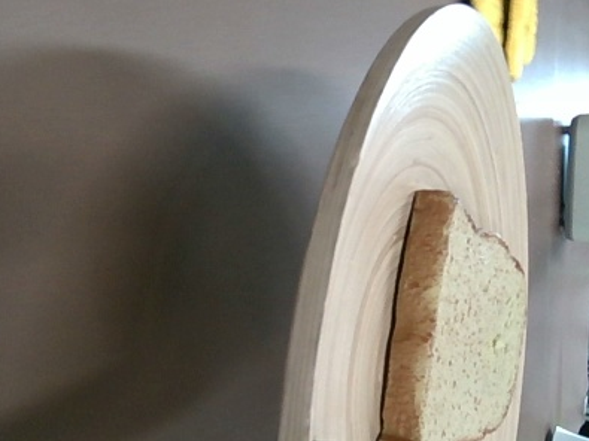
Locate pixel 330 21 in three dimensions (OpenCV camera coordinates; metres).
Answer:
(0.022, -0.116, 0.353)

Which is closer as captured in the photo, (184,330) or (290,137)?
(184,330)

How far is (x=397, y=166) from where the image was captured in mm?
223

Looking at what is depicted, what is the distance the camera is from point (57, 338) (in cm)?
20.0

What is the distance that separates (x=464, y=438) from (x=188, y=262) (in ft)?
0.491

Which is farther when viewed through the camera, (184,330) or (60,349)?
(184,330)

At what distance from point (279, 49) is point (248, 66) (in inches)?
1.17

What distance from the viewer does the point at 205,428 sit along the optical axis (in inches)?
10.25

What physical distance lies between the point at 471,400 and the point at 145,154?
182 millimetres

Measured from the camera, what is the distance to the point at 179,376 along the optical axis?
0.814 feet

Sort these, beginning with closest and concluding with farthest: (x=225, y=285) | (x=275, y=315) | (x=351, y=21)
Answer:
1. (x=225, y=285)
2. (x=275, y=315)
3. (x=351, y=21)

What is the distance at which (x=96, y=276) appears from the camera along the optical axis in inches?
8.39

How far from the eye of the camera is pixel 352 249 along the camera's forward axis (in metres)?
0.196

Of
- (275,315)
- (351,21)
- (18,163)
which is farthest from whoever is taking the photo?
(351,21)

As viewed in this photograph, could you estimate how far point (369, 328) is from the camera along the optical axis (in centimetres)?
21.2

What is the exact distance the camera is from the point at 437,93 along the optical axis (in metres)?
0.241

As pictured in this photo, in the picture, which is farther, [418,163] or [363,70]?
[363,70]

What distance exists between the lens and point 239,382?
282 mm

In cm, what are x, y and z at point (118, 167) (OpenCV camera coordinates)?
(-6.5, -1.9, 22.2)

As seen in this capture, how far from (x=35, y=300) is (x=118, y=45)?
9.8 cm

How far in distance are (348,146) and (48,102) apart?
0.107 meters

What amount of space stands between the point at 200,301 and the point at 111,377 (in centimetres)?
5.5

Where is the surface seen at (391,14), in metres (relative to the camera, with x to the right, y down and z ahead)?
(0.070, -0.146, 0.425)
